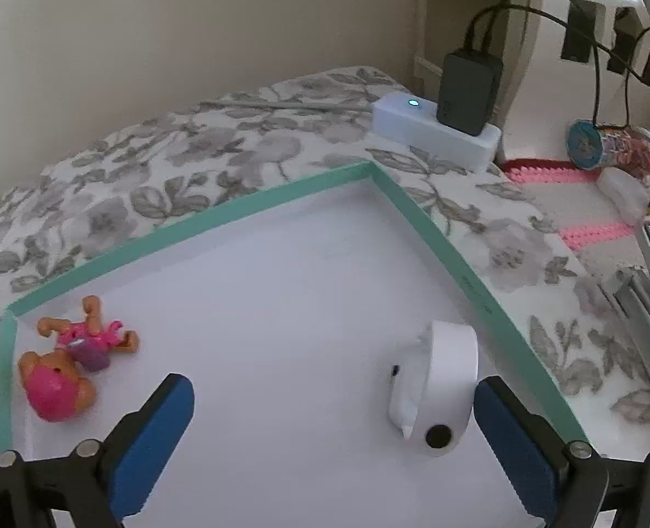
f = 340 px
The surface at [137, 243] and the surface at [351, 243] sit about 14cm from each other.
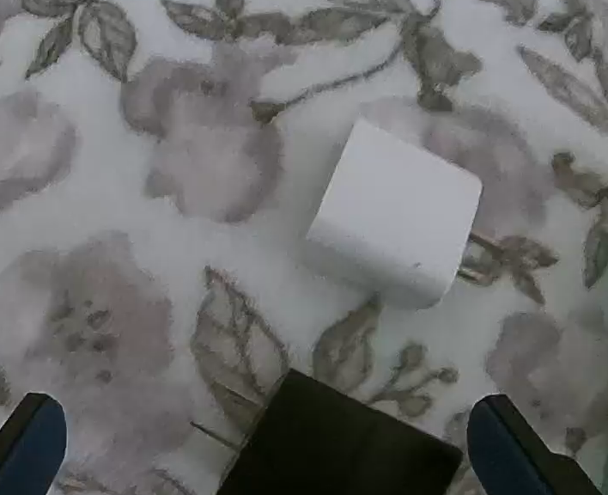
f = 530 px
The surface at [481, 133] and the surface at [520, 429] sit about 12cm from each other.
